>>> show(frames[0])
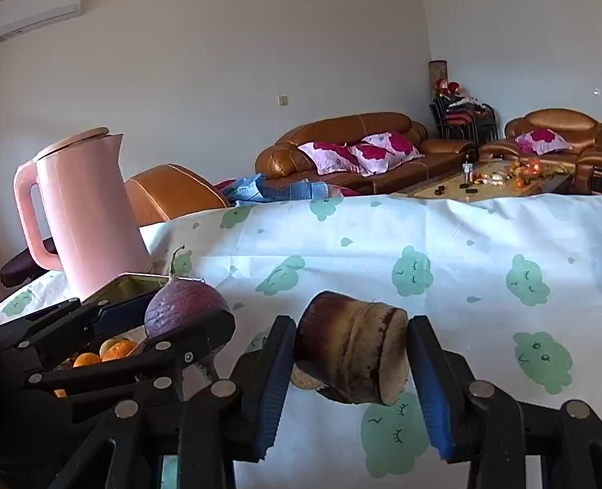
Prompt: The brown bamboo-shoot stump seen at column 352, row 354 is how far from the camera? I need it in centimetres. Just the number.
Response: 10.3

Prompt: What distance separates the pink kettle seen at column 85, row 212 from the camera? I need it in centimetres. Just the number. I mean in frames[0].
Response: 36.7

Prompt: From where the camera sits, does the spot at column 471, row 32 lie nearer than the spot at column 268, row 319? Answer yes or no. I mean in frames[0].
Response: No

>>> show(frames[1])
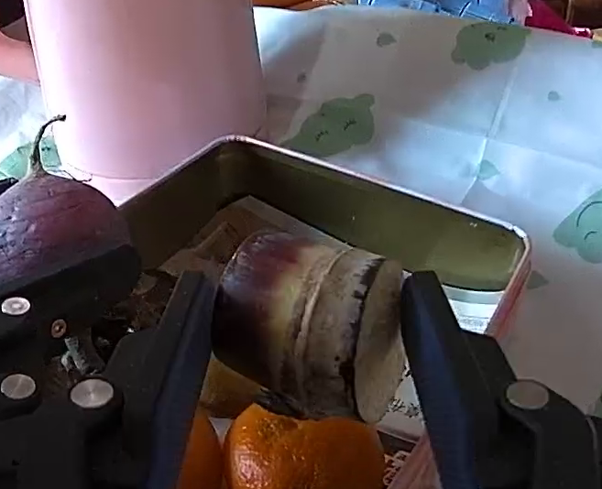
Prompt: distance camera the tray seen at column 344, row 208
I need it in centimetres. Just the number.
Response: 24.8

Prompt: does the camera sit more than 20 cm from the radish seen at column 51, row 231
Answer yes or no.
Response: No

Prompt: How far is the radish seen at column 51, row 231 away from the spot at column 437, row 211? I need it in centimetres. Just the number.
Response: 14.1

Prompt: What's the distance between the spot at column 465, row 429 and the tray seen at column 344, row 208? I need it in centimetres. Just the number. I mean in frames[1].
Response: 17.6

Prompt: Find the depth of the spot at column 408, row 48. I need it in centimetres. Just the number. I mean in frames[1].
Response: 34.1

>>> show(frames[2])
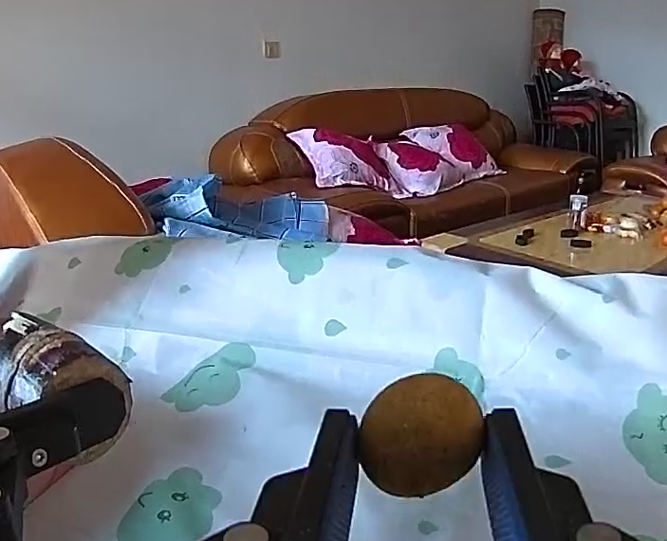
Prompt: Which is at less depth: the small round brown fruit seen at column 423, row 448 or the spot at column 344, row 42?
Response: small round brown fruit seen at column 423, row 448

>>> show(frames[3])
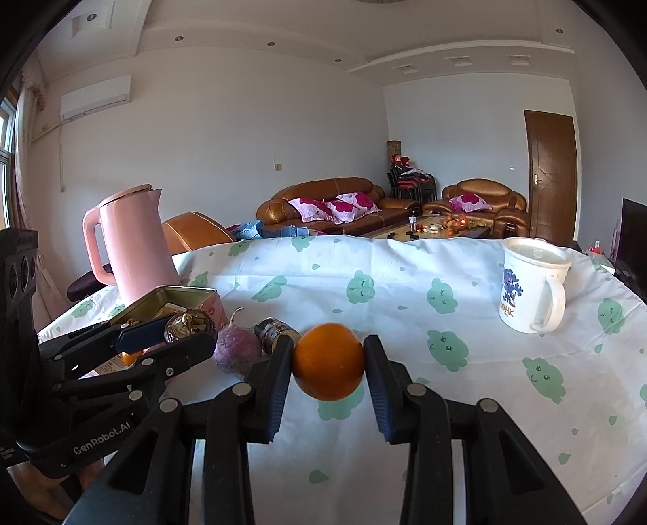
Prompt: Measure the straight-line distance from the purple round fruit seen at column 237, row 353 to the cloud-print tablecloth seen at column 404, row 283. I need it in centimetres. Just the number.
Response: 25.5

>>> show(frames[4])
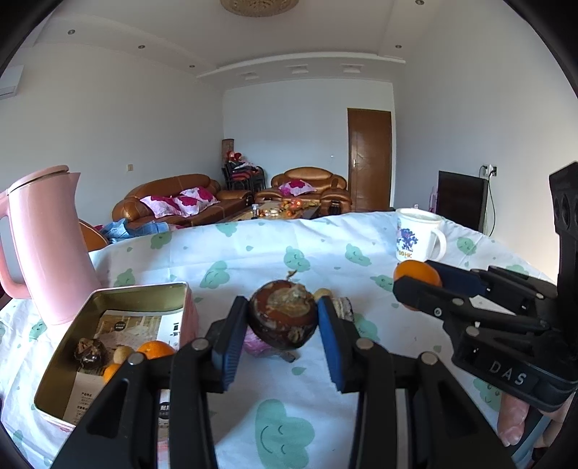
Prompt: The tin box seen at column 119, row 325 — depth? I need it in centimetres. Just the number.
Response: 21.9

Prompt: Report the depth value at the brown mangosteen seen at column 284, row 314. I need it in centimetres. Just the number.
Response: 10.5

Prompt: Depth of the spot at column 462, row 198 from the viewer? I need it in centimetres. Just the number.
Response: 128.5

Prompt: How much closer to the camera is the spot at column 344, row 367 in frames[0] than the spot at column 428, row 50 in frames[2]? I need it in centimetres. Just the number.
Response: 342.3

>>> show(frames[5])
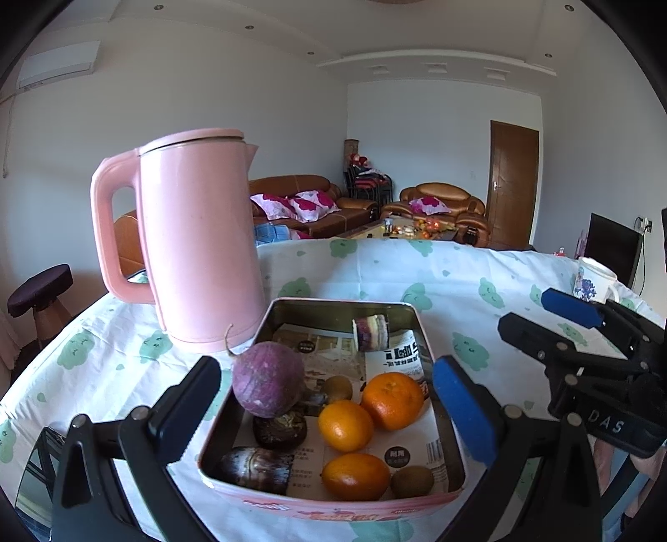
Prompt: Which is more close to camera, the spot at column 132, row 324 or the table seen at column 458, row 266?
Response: spot at column 132, row 324

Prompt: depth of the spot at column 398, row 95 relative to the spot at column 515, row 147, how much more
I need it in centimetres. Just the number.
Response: 62.6

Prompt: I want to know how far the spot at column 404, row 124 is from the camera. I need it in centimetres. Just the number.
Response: 358.4

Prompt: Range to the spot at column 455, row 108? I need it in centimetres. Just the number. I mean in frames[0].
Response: 346.5

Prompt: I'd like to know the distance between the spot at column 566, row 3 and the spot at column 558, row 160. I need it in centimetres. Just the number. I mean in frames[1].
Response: 203.5

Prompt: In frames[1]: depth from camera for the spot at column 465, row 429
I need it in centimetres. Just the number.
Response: 7.7

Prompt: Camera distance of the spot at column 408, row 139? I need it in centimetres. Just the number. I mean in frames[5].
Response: 365.4

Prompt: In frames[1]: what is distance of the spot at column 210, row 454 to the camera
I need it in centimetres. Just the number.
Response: 15.8

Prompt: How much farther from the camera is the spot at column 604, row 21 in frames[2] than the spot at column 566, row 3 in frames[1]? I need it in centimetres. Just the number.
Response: 189.2

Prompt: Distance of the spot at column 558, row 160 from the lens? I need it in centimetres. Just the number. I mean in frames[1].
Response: 28.7

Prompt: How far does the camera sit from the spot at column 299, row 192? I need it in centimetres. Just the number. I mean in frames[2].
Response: 233.5

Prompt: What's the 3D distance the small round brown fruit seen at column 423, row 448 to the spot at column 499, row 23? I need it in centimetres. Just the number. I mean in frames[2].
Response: 436.9

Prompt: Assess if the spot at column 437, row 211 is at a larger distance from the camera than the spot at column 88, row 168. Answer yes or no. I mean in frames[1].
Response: No

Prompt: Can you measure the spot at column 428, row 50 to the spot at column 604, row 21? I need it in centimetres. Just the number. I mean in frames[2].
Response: 151.5

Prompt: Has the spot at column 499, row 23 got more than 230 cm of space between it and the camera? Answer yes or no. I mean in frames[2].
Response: Yes

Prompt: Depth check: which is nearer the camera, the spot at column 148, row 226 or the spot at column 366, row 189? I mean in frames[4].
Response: spot at column 148, row 226

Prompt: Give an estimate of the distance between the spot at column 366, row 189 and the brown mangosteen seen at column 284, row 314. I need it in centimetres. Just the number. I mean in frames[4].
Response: 439.9

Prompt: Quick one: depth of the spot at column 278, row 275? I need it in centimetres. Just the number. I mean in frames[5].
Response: 37.7

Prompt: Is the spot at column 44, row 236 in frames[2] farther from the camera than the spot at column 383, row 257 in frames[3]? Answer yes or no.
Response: Yes

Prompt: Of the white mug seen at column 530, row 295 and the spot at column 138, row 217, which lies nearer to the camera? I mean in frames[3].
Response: white mug seen at column 530, row 295

